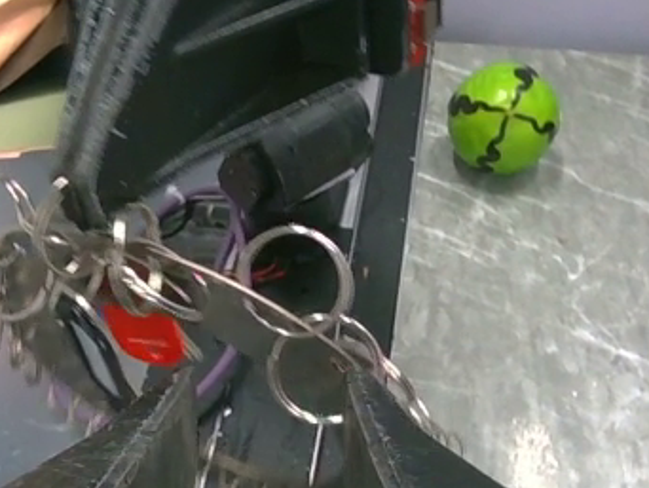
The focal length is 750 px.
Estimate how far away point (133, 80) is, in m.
0.140
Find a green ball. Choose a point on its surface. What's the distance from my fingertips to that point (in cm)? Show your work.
Where the fingertips would meet: pixel (266, 383), depth ≈ 14.9 cm
Green ball: pixel (503, 114), depth ≈ 52.8 cm
Ahead = object depth − fingertip depth = 52.8 − 14.9 = 37.9 cm
Right of the fingertips ≈ 15.5 cm
Down from the fingertips ≈ -14.3 cm
Total distance = √(ahead² + right² + down²) = √(37.9² + 15.5² + (-14.3)²) = 43.4 cm
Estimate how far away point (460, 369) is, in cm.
48.9
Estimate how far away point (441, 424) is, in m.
0.468
